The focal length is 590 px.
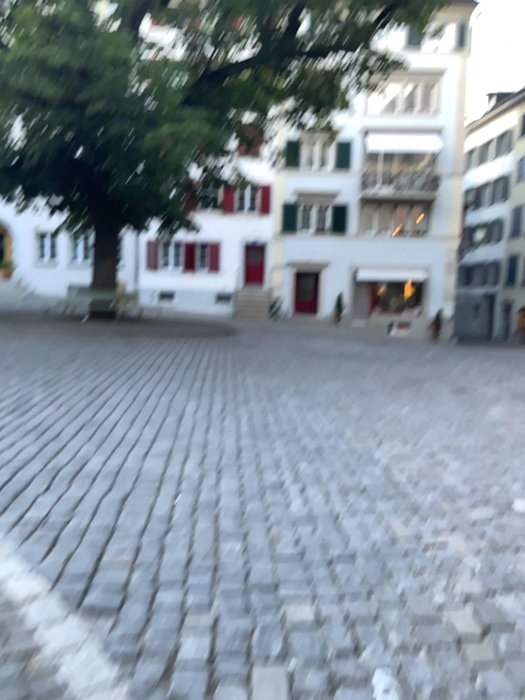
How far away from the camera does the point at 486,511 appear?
346cm

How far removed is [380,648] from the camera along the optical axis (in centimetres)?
214

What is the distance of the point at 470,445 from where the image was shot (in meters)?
4.80

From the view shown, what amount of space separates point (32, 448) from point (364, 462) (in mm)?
2436

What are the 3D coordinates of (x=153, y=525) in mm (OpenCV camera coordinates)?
(-575, 971, 3111)

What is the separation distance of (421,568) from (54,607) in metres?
1.63

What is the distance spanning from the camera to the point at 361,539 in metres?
3.05

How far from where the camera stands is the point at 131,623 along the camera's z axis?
2.22 m

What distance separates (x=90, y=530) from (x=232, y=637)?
1160 mm

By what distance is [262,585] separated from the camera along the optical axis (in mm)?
2547

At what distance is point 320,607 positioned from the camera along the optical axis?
2.40m

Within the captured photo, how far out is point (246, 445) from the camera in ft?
15.1

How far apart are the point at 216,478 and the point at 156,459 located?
56 centimetres

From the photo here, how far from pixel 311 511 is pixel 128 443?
1739mm

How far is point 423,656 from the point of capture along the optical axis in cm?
210

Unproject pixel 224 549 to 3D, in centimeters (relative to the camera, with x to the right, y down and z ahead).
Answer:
(-18, 102, 287)

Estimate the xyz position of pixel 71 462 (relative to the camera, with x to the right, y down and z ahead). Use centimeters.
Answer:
(-131, 83, 403)
